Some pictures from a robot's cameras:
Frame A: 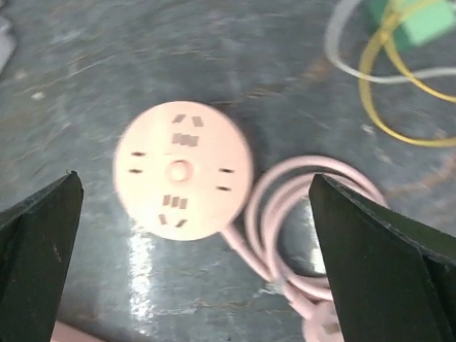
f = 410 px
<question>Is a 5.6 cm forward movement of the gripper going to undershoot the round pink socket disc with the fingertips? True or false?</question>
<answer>True</answer>
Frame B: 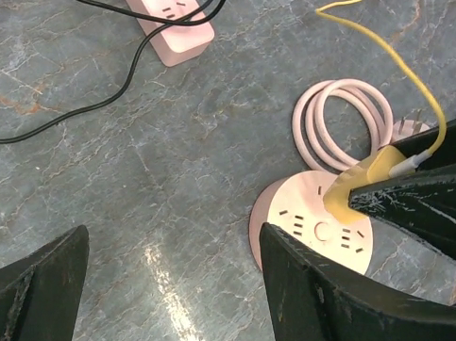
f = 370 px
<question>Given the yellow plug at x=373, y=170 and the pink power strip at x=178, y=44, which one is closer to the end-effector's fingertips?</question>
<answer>The yellow plug</answer>
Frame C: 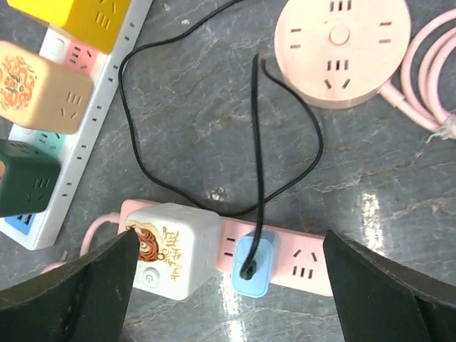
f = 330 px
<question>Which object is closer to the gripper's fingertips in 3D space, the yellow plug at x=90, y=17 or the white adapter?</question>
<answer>The white adapter</answer>
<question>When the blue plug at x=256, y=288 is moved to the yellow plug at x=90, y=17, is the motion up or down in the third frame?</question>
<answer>Up</answer>
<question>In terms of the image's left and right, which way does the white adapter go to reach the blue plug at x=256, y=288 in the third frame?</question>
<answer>Right</answer>
